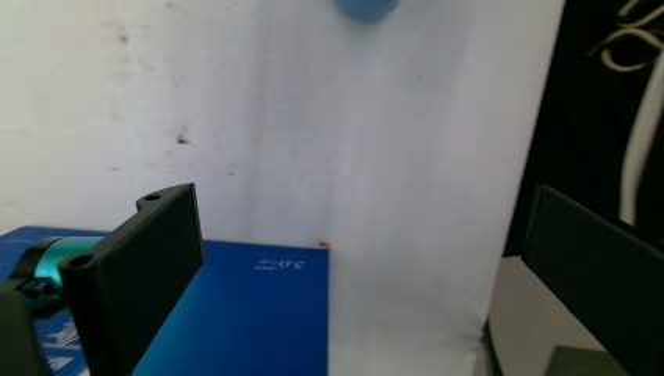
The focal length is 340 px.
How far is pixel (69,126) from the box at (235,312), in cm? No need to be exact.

19

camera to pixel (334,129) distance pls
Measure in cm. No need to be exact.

25

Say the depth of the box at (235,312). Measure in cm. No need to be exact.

19

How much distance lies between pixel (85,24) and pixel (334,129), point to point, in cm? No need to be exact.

18

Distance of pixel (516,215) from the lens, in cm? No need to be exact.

38

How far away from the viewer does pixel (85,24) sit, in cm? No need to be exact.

23

